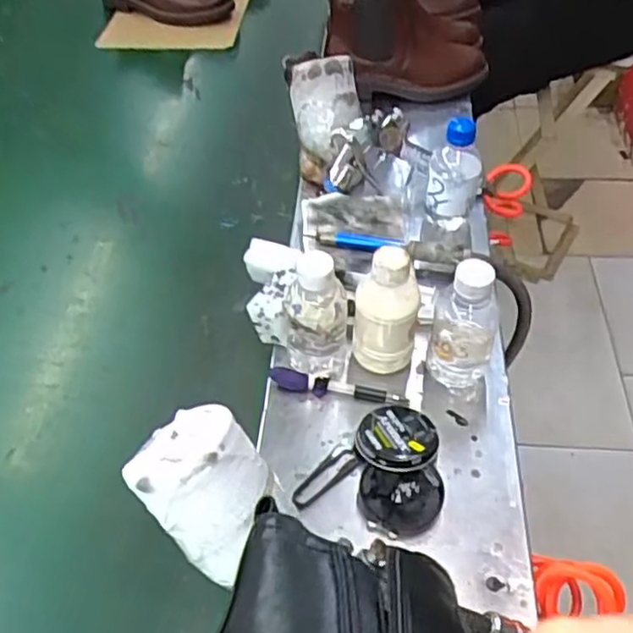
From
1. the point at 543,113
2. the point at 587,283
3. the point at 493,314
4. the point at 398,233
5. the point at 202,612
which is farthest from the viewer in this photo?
the point at 587,283

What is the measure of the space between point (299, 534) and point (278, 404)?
0.318m

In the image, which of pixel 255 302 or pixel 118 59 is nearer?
pixel 255 302

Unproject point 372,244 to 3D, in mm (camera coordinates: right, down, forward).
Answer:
(63, -80, 745)

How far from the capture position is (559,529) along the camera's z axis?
4.547 feet

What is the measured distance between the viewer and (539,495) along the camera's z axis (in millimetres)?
1415

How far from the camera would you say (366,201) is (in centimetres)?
79.7

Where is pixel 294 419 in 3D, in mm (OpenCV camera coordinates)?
(-20, 96, 623)

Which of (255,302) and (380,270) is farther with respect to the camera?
(255,302)

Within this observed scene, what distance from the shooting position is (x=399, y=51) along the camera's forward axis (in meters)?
0.977

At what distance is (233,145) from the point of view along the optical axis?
3.187ft

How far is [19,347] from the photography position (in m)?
0.741

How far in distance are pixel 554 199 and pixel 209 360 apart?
1.700 meters

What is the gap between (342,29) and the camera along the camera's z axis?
38.13 inches

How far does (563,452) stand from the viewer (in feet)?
4.843

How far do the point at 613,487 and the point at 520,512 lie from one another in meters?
1.010

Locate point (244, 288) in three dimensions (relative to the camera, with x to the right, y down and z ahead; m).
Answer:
(-0.081, -0.031, 0.756)

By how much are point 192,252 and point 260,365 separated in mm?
198

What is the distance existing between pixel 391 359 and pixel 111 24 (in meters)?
1.061

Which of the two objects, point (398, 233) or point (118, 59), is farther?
point (118, 59)

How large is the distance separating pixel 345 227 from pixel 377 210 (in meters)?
0.045

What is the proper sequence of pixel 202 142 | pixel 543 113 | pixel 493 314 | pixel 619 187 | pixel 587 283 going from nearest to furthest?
pixel 493 314, pixel 202 142, pixel 543 113, pixel 587 283, pixel 619 187

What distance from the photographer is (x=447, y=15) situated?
106.4cm
